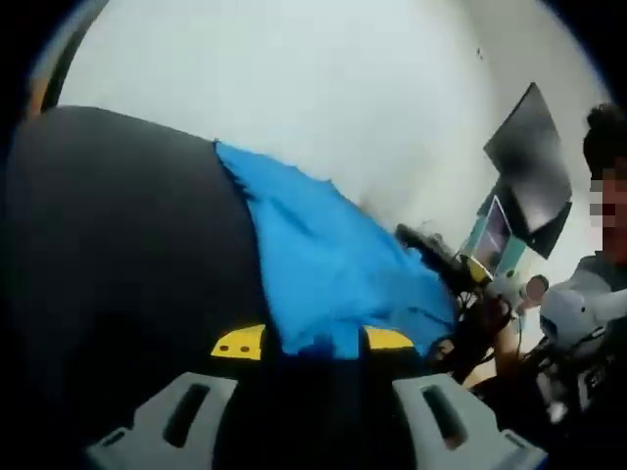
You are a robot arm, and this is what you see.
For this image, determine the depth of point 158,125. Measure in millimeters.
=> 389 mm.
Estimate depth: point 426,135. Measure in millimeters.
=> 999 mm.
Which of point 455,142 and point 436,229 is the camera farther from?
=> Point 436,229.
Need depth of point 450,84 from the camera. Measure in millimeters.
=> 819 mm.
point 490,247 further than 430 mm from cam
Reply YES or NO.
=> YES.
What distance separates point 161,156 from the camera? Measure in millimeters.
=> 255 mm.
